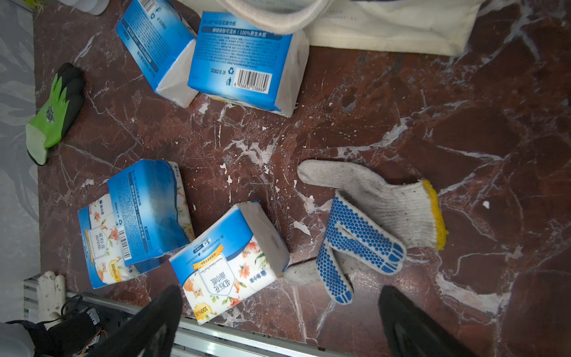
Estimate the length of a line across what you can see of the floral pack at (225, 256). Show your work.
Real size ≈ 8.9 cm
Opposite edges: (208, 228), (249, 296)
Size in the image = √((249 − 208)² + (296 − 228)²) = 79 px
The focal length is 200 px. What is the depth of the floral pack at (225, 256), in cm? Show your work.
Depth = focal length × real size ÷ size in the image = 200 × 8.9 ÷ 79 = 22.5 cm
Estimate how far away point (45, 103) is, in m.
0.51
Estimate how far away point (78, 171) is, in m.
0.46
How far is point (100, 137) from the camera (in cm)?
43.4
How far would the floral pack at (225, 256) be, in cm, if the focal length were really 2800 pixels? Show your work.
Depth = focal length × real size ÷ size in the image = 2800 × 8.9 ÷ 79 = 315.4 cm
